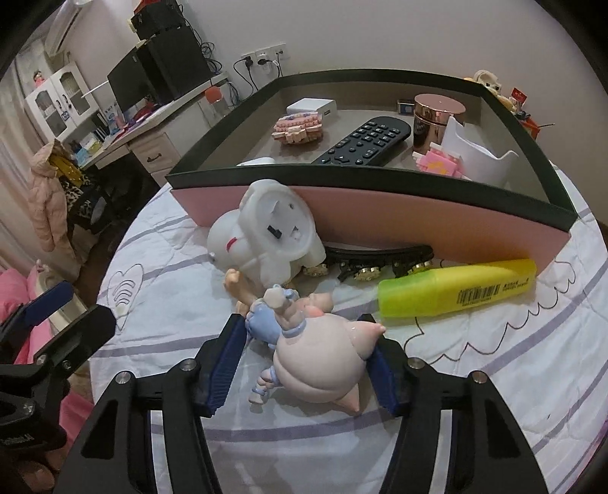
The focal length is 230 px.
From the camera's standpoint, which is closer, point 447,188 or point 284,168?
point 447,188

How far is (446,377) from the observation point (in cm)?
6.8

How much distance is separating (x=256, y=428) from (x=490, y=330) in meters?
0.138

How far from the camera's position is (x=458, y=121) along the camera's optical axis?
0.126 meters

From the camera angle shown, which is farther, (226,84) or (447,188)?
(226,84)

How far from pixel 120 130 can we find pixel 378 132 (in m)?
1.774

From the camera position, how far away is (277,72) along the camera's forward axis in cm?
85.5

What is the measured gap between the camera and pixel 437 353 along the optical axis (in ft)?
0.323

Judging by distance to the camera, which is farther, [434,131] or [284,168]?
[434,131]

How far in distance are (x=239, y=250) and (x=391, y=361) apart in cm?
8.0

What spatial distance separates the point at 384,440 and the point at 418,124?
220 millimetres

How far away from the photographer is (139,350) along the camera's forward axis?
0.457 ft

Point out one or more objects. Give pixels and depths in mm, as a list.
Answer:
- black remote (365, 144): 174 mm
- pink box (418, 213): 105 mm
- pink block model (300, 129): 200 mm
- white holder (475, 152): 99 mm
- copper jar (433, 118): 134 mm
- black hair clip (380, 255): 129 mm

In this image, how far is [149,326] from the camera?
0.150 m

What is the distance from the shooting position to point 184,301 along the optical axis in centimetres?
15.4

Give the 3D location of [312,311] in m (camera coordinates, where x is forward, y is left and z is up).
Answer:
(0.092, -0.005, -0.020)

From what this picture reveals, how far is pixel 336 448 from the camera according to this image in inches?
3.36

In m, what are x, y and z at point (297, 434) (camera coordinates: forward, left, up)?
(0.094, 0.001, -0.087)
